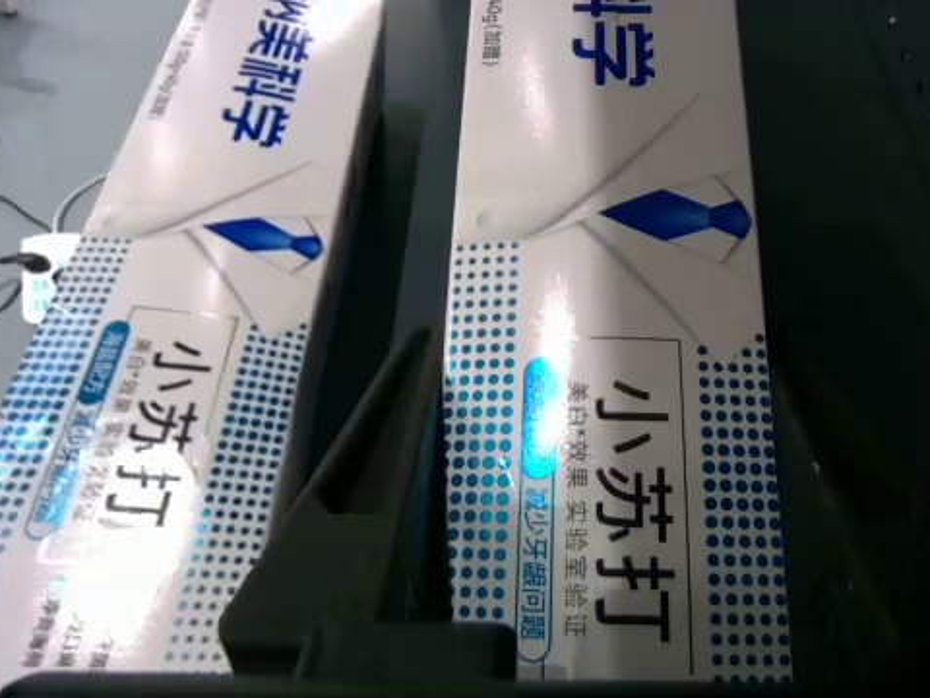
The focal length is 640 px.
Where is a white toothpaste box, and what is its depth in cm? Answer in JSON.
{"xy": [90, 561], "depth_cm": 11.2}
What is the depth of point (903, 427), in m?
0.239
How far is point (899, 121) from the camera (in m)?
0.328
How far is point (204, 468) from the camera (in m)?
0.124
